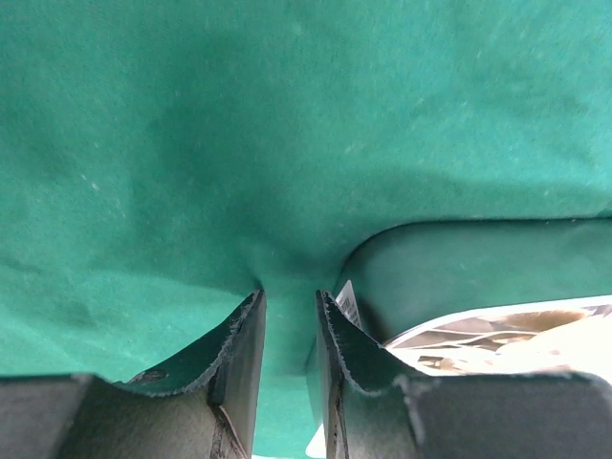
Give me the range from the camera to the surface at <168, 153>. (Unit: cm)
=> ~10.1 cm.
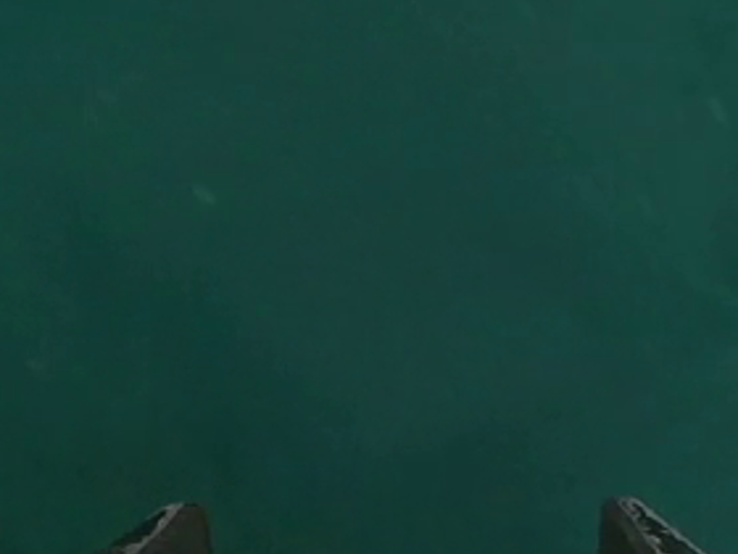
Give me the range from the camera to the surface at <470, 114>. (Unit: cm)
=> ~32.4 cm.
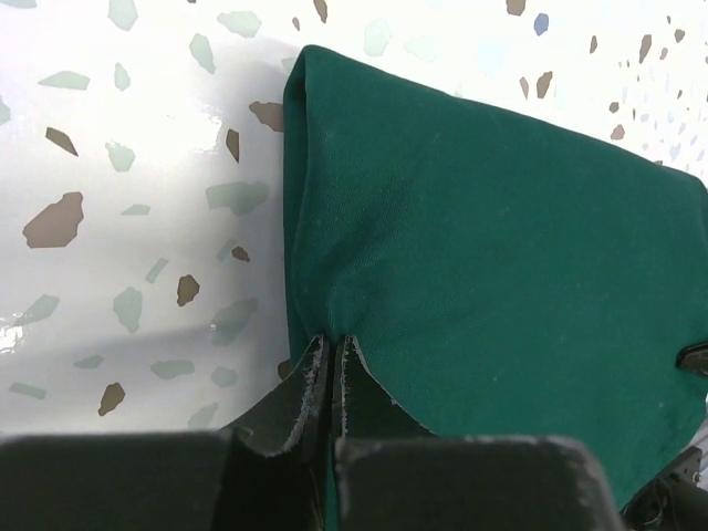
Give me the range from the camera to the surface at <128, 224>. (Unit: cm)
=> ~15.4 cm.
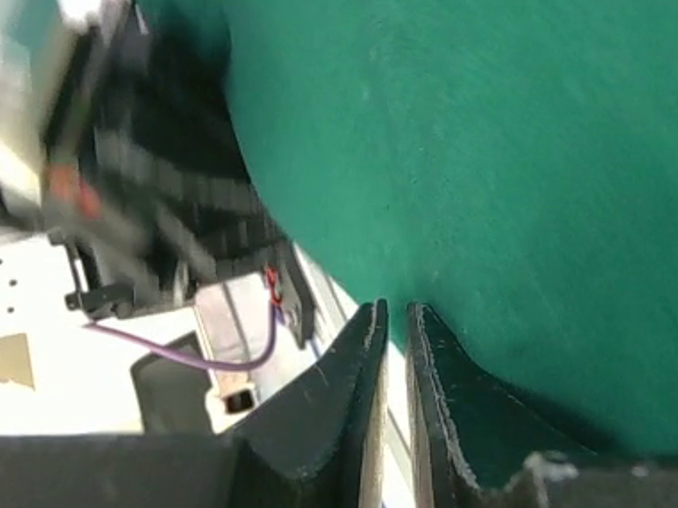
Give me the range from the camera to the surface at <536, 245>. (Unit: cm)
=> ~12.2 cm.
